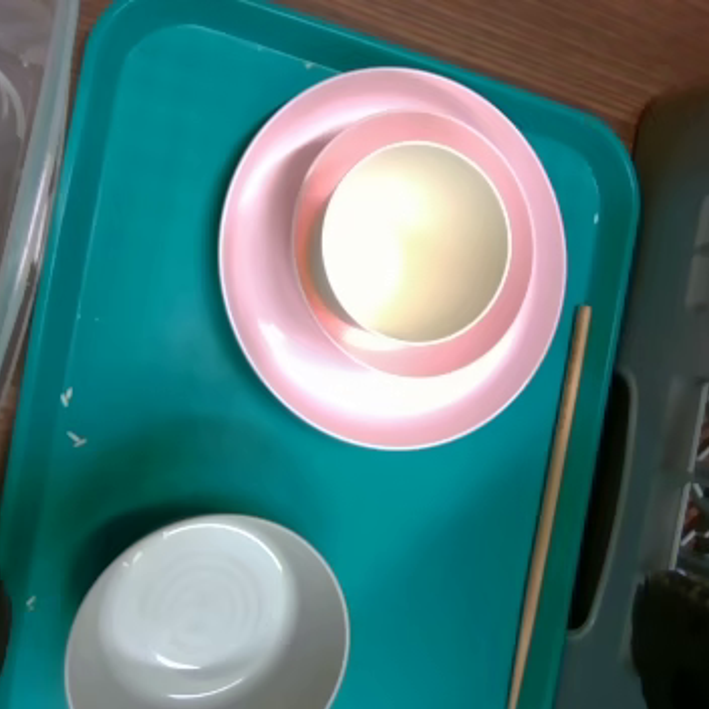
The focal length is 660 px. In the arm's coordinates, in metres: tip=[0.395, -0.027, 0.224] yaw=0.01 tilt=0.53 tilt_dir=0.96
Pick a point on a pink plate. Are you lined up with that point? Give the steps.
Pink plate: pixel (377, 409)
Where the gripper would land: (167, 417)
Gap right in the image ≈ 0.103 m
Gap up in the image ≈ 0.002 m
Image right, in the arm's axes = (cos(yaw), sin(yaw)) = (cos(0.01), sin(0.01)) = (1.000, 0.010)
Image up, in the arm's axes = (-sin(yaw), cos(yaw)) = (-0.010, 1.000)
Move = gap right × image right + gap up × image up = 0.103 × (1.000, 0.010) + 0.002 × (-0.010, 1.000) = (0.103, 0.003) m
Target = tip + move = (0.395, -0.027) + (0.103, 0.003) = (0.498, -0.024) m
Length of the move = √(0.103² + 0.003²) = 0.103 m
Lined up (within 0.02 m)? 0.103 ≥ 0.02, so no
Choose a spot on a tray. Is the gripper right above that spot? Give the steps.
Tray: pixel (417, 520)
Where the gripper would land: (167, 417)
Gap right in the image ≈ 0.132 m
Gap up in the image ≈ -0.060 m
Image right, in the arm's axes = (cos(yaw), sin(yaw)) = (cos(0.01), sin(0.01)) = (1.000, 0.010)
Image up, in the arm's axes = (-sin(yaw), cos(yaw)) = (-0.010, 1.000)
Move = gap right × image right + gap up × image up = 0.132 × (1.000, 0.010) + (-0.060) × (-0.010, 1.000) = (0.133, -0.059) m
Target = tip + move = (0.395, -0.027) + (0.133, -0.059) = (0.528, -0.086) m
Length of the move = √(0.133² + (-0.059)²) = 0.145 m
Lined up (within 0.02 m)? 0.145 ≥ 0.02, so no
